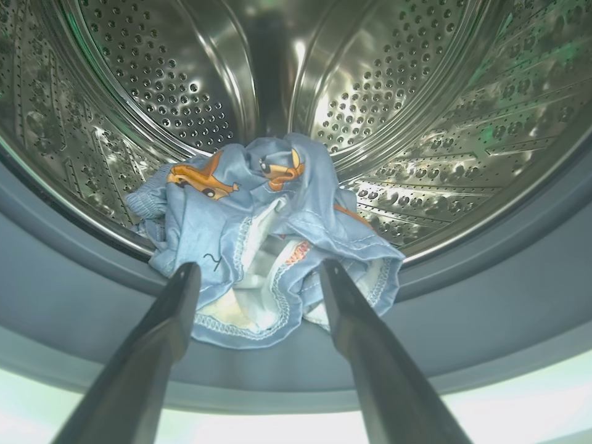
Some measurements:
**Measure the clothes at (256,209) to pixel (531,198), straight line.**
Roughly 15.1 cm.

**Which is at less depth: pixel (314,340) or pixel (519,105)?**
Pixel (314,340).

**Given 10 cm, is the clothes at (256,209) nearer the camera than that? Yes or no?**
No.

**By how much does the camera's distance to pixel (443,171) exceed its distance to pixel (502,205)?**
Roughly 18.1 cm.

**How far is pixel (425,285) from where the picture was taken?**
Roughly 18.8 cm.

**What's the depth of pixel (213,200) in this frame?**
Roughly 17.2 cm.

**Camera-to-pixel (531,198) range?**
Roughly 17.2 cm.

